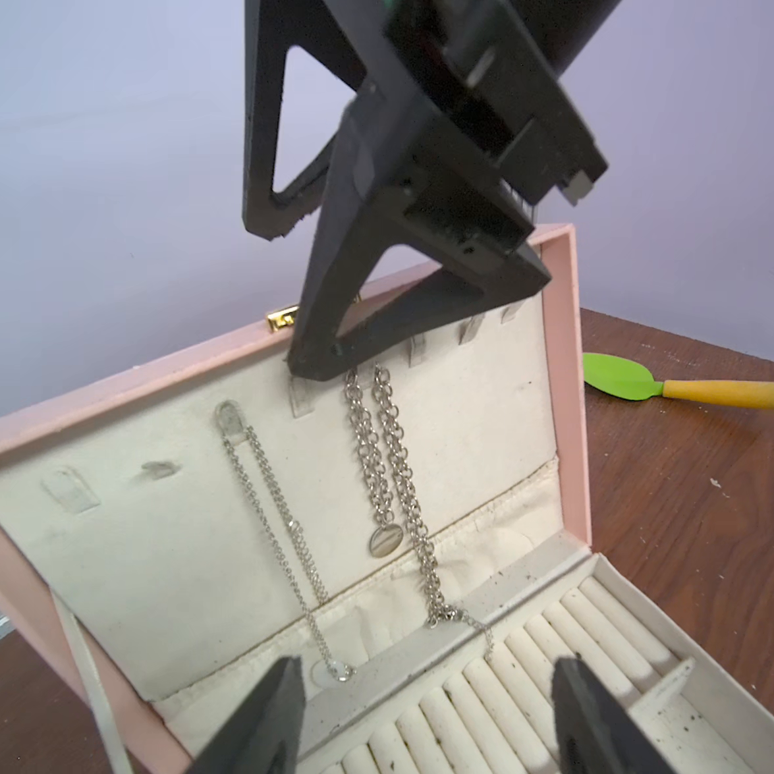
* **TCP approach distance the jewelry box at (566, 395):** 16 cm
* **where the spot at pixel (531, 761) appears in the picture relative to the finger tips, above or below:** below
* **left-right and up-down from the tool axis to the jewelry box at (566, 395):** 8 cm right, 2 cm down
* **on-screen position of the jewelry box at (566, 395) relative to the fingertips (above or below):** above
